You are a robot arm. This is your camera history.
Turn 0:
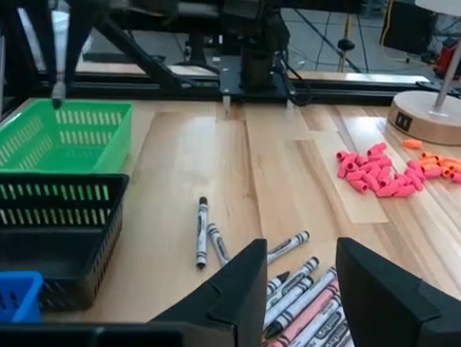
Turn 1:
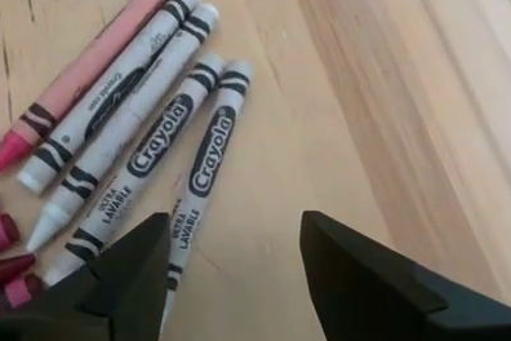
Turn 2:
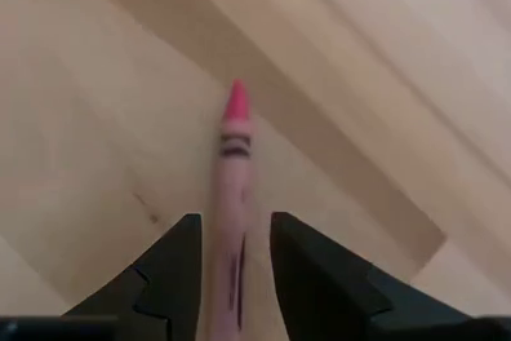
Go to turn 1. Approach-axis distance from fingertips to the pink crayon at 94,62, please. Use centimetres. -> 3.5 cm forward.
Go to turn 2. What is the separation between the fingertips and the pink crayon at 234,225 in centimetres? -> Estimated at 1.0 cm.
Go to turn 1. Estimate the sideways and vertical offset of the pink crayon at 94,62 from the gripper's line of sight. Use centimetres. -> Slide 4.3 cm left and 3.7 cm up.
